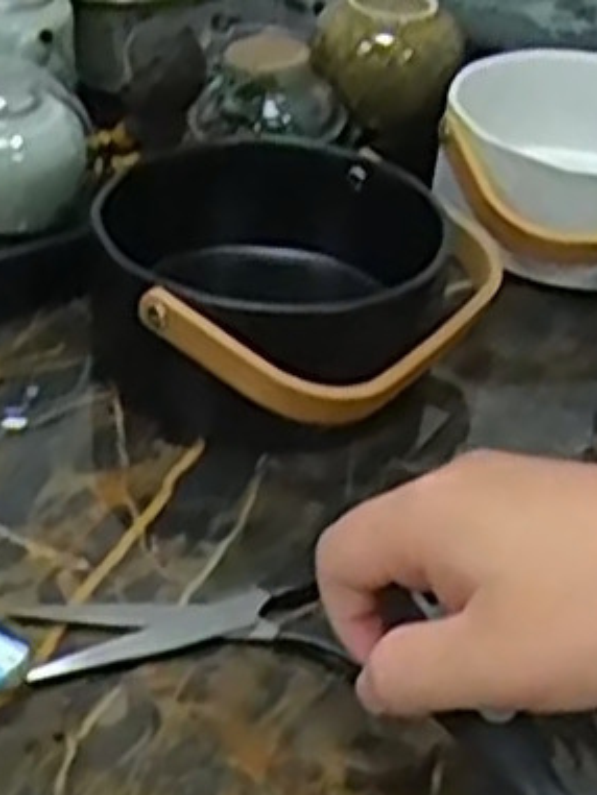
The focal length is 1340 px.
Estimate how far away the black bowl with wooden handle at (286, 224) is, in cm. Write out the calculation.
Opposite edges: (95, 282), (502, 282)
Actual size ≈ 17.6 cm
Size in the image = 502 − 95 = 407 px
Distance from the camera = focal length × actual size ÷ size in the image = 1340 × 17.6 ÷ 407 = 57.9 cm
